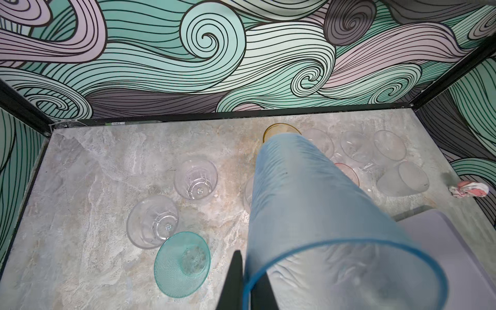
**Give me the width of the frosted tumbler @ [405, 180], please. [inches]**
~2.8 in.

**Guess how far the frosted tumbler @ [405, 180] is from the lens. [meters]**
~0.403 m.

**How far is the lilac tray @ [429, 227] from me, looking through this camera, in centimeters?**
~44.3 cm.

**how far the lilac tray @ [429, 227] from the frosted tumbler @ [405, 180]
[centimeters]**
~15.9 cm.

